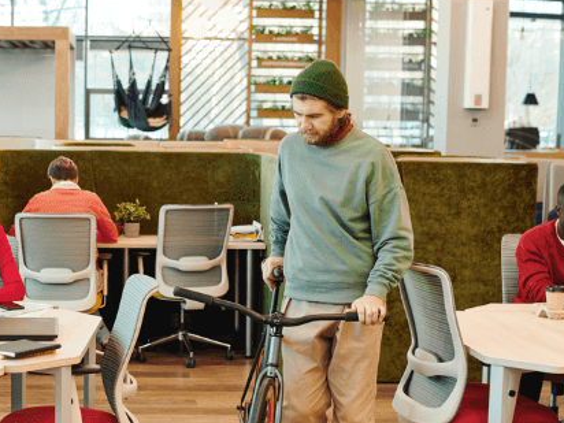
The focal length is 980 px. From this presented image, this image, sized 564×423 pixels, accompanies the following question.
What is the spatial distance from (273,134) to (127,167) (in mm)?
5162

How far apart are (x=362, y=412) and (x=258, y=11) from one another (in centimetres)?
1286

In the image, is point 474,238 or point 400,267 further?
point 474,238

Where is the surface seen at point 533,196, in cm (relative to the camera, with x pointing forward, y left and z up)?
(581, -142, 8)

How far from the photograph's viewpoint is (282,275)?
364 centimetres

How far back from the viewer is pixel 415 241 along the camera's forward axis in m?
5.79

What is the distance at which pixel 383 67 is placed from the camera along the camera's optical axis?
13.8 metres

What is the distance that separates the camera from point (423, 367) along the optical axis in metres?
3.67

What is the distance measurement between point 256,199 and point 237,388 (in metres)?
1.75

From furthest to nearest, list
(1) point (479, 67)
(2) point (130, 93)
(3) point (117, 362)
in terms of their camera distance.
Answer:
(2) point (130, 93) → (1) point (479, 67) → (3) point (117, 362)

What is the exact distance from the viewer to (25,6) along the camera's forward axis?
16380mm

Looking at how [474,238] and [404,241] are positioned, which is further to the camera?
[474,238]

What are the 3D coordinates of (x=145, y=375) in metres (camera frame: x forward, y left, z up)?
(6.18, 0.87, -1.05)

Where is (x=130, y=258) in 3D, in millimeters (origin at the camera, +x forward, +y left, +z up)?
(7128, 1115, -343)

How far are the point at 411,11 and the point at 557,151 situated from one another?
300 cm

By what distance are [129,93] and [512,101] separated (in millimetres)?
5758

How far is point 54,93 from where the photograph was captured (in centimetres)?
1355

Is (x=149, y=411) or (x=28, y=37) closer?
(x=149, y=411)

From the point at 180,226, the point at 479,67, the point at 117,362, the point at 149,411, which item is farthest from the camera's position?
the point at 479,67

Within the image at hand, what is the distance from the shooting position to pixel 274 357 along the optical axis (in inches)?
127

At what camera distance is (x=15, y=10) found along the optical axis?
53.8 ft

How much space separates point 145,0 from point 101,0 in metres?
0.74

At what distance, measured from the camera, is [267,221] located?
6.91 m
